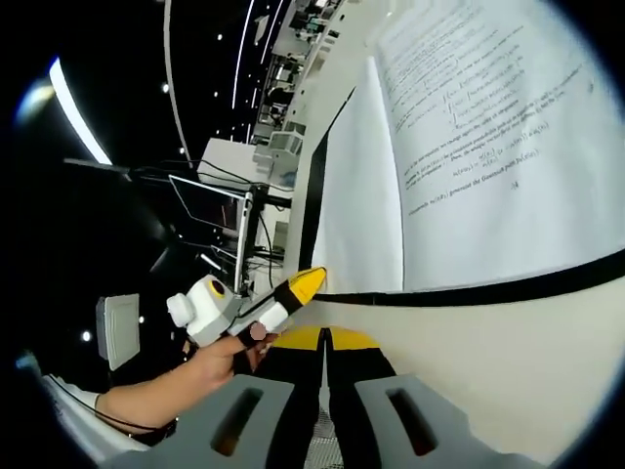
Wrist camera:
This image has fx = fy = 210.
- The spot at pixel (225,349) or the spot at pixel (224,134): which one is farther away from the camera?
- The spot at pixel (224,134)
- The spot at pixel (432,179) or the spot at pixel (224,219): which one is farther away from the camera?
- The spot at pixel (224,219)
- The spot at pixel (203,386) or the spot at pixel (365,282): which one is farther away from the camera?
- The spot at pixel (203,386)
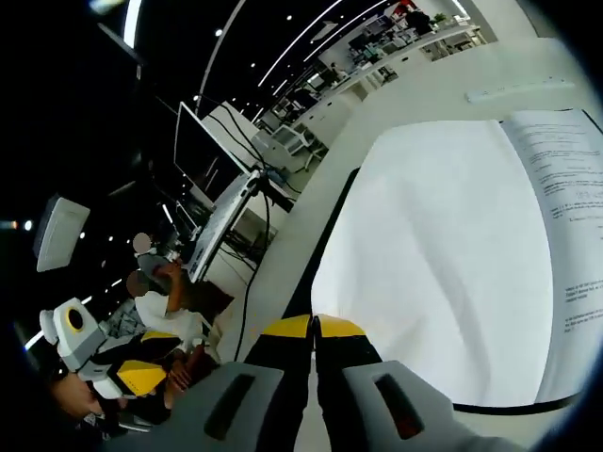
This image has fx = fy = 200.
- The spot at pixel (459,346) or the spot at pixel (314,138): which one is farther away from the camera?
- The spot at pixel (314,138)
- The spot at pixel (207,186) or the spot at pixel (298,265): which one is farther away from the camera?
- The spot at pixel (207,186)
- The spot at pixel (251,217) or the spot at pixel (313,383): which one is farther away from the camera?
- The spot at pixel (251,217)
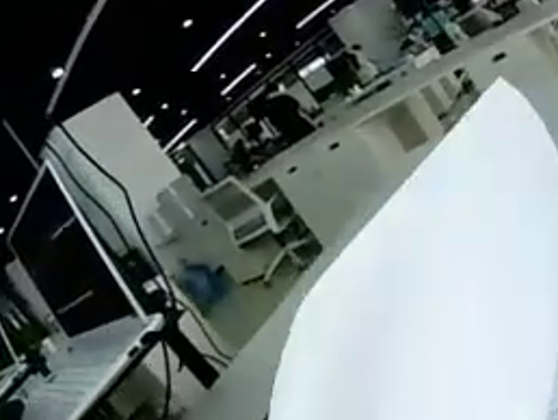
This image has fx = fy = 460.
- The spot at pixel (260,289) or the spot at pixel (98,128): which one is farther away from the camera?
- The spot at pixel (98,128)
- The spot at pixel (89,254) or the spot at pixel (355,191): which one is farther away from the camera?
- The spot at pixel (355,191)
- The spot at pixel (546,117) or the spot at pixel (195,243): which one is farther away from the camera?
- The spot at pixel (195,243)
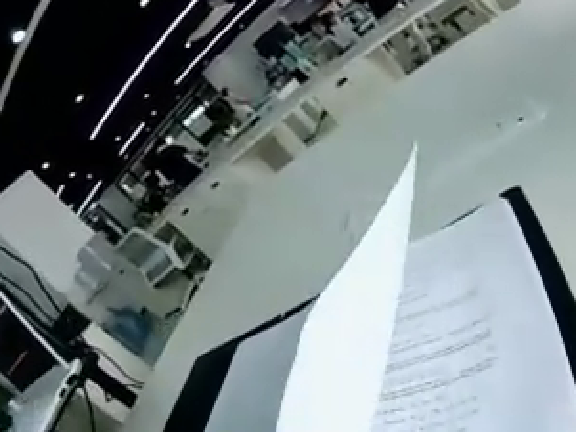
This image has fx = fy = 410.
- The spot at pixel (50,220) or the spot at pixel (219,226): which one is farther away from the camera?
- The spot at pixel (50,220)
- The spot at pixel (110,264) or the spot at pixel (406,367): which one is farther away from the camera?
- The spot at pixel (110,264)
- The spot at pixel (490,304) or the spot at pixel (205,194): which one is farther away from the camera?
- The spot at pixel (205,194)
